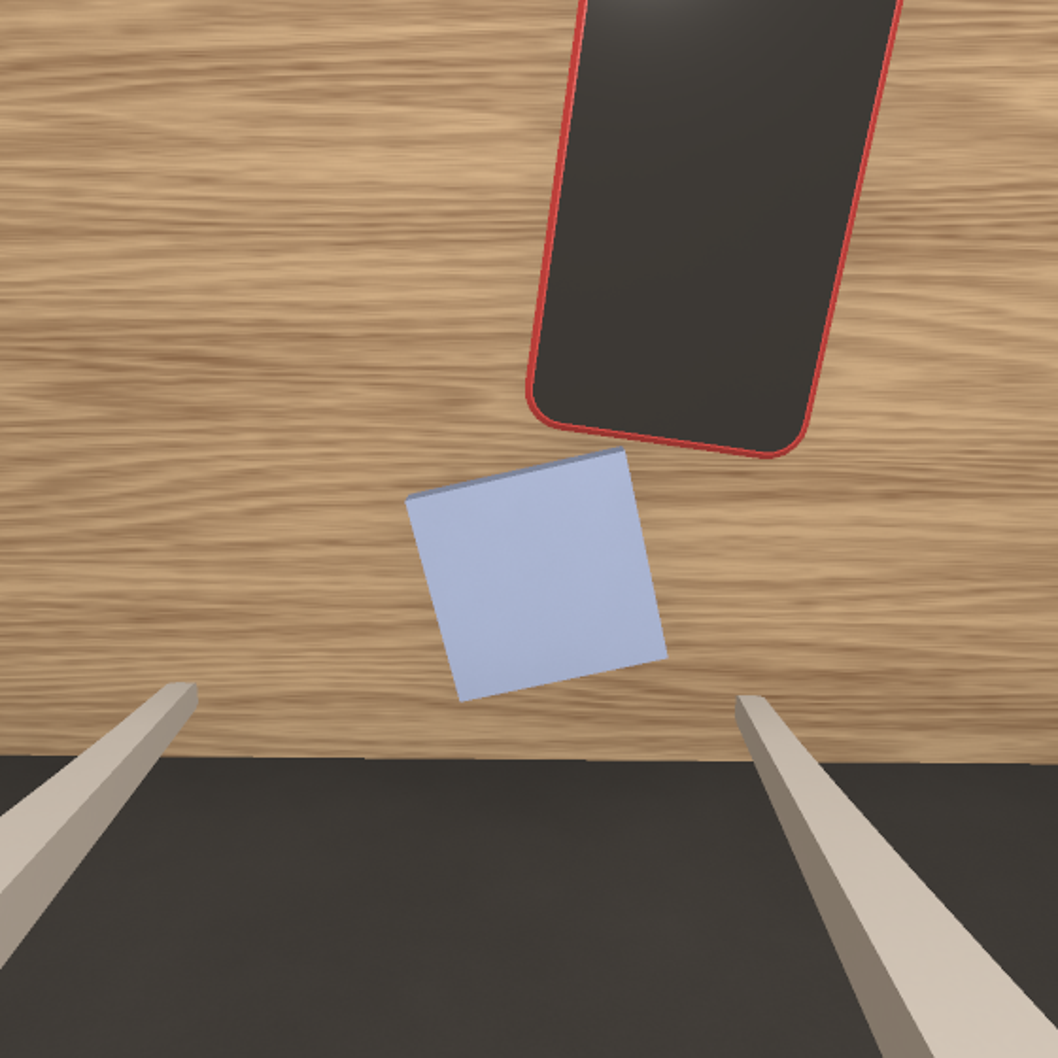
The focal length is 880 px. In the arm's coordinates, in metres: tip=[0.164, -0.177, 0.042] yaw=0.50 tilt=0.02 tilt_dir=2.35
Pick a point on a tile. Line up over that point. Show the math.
Tile: pixel (539, 573)
Where the gripper would land: (488, 572)
Error right in the picture ≈ 0.013 m
Error up in the picture ≈ 0.000 m
Picture right, in the arm's axes = (cos(yaw), sin(yaw)) = (cos(0.50), sin(0.50)) = (0.878, 0.479)
Picture up, in the arm's axes = (-sin(yaw), cos(yaw)) = (-0.479, 0.878)
Move = error right × picture right + error up × picture up = 0.013 × (0.878, 0.479) + 0.000 × (-0.479, 0.878) = (0.011, 0.006) m
Target = tip + move = (0.164, -0.177) + (0.011, 0.006) = (0.175, -0.171) m
Length of the move = √(0.011² + 0.006²) = 0.013 m
Lined up to begin with (within 0.02 m)? 0.013 < 0.02, so yes
